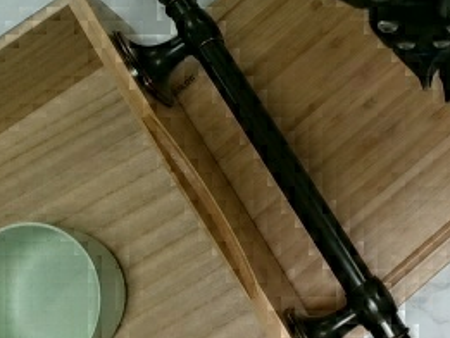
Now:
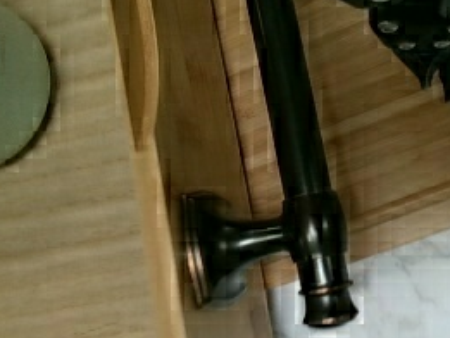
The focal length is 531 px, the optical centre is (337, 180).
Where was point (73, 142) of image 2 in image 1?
[152, 309]
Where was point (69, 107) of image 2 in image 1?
[139, 285]
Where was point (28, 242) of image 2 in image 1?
out of view
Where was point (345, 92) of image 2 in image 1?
[337, 203]
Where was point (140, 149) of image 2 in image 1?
[253, 296]
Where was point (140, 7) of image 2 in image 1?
[207, 204]
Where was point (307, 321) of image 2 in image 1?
out of view
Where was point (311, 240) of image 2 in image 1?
[373, 311]
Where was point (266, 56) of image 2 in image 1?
[299, 206]
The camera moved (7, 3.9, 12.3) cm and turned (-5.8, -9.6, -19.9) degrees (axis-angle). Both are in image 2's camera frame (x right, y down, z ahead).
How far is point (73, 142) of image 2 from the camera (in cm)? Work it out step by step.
Same point in image 1: (152, 309)
Lens distortion: small
Corrected for the turn = (152, 309) rotated by (5.8, 9.6, 19.9) degrees = (226, 198)
Shift in x = 226 - 73 = 153 px
Pixels from centre = 226 - 337 = -111 px
Depth = (focal length * move right - pixels from centre * move ahead) / shift = (531 * 7 - (-111) * 12.3) / 153 = (3717 - (-1365.3)) / 153 = 5082.3 / 153 = 33.2 cm
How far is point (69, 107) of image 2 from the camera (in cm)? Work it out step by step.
Same point in image 1: (139, 285)
Lens distortion: small
Corrected for the turn = (139, 285) rotated by (5.8, 9.6, 19.9) degrees = (222, 173)
Shift in x = 222 - 69 = 153 px
Pixels from centre = 222 - 337 = -115 px
Depth = (focal length * move right - pixels from centre * move ahead) / shift = (531 * 7 - (-115) * 12.3) / 153 = (3717 - (-1414.5)) / 153 = 5131.5 / 153 = 33.5 cm
